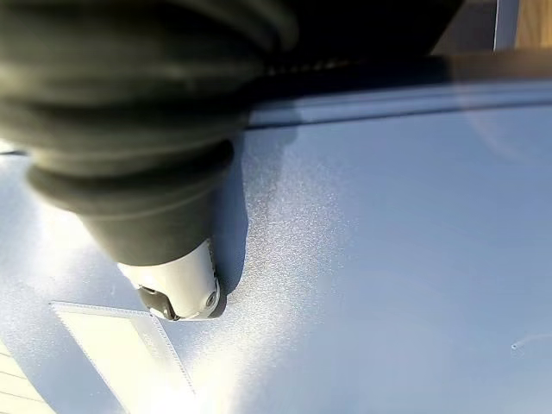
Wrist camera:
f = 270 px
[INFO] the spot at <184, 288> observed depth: 8.4 centimetres
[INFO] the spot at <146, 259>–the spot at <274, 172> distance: 4.2 centimetres
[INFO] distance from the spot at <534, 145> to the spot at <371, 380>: 10.4 centimetres
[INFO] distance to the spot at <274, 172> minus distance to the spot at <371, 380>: -4.4 centimetres
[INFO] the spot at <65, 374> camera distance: 15.3 centimetres
